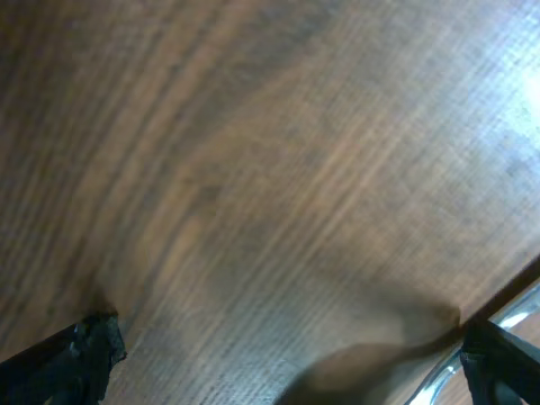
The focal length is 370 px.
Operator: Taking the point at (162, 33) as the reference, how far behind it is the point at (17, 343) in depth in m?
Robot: 0.029
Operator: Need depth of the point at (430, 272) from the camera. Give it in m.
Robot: 0.091
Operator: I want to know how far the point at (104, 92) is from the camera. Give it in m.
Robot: 0.078
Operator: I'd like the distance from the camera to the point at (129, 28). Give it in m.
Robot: 0.073
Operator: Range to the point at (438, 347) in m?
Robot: 0.100
